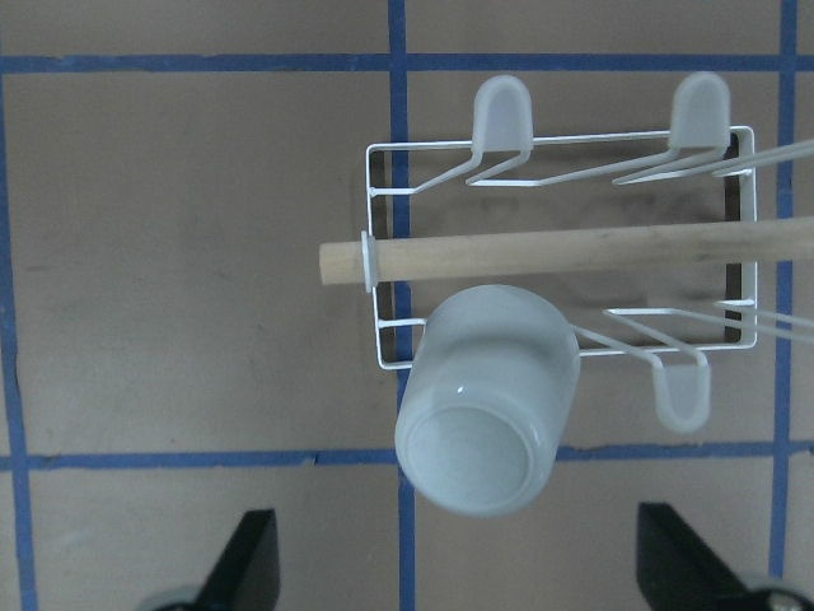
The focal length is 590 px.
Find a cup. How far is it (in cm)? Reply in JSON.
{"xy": [490, 388], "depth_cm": 21.2}
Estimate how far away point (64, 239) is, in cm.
35.6
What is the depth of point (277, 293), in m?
0.36
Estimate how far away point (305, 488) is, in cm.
37.2
